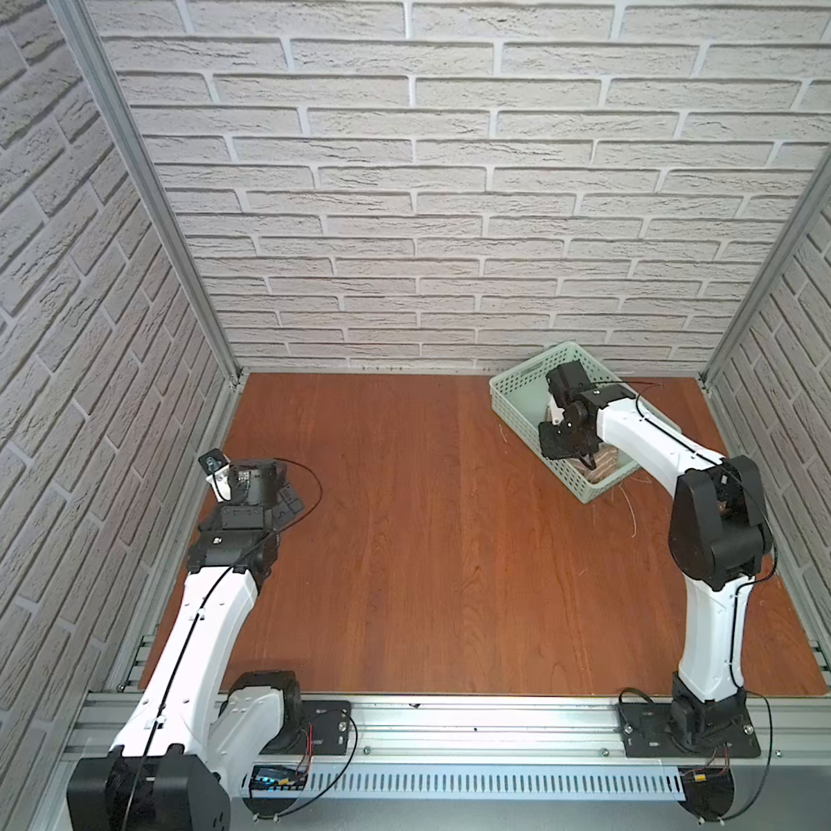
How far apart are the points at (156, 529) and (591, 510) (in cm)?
84.6
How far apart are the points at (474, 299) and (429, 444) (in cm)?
33.5
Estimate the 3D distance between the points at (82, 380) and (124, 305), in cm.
17.0
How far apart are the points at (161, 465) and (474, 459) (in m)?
0.621
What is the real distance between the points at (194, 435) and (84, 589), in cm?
40.6
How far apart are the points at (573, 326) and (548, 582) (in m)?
0.585
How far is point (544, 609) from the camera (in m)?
0.876
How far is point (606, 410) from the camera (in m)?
0.700
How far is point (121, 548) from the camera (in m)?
0.852
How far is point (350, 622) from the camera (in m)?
0.860
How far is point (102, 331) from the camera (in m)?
0.795
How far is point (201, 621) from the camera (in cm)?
48.6
